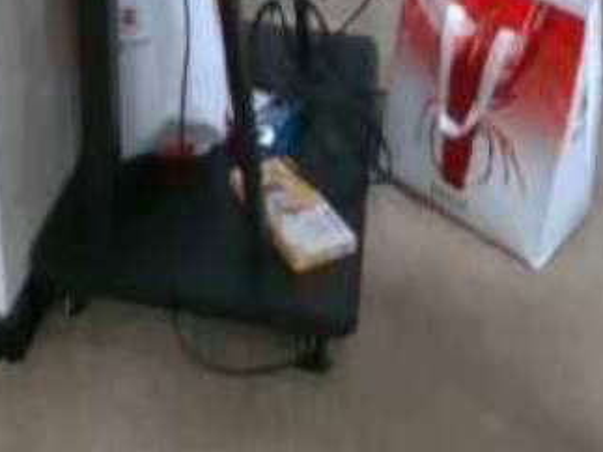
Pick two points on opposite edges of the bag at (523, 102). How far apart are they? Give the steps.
True size ≈ 30.7 cm
Opposite edges: (391, 80), (597, 115)
Size in pixels = sqrt((597 - 391)^2 + (115 - 80)^2) = 209 px
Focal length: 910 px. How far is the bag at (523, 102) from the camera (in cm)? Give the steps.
Distance from the camera = focal length * true size / size in pixels = 910 * 30.7 / 209 = 133.7 cm
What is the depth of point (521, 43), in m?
1.30
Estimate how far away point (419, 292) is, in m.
1.28
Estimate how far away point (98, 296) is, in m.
1.16
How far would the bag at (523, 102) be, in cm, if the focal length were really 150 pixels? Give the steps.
Distance from the camera = focal length * true size / size in pixels = 150 * 30.7 / 209 = 22.0 cm
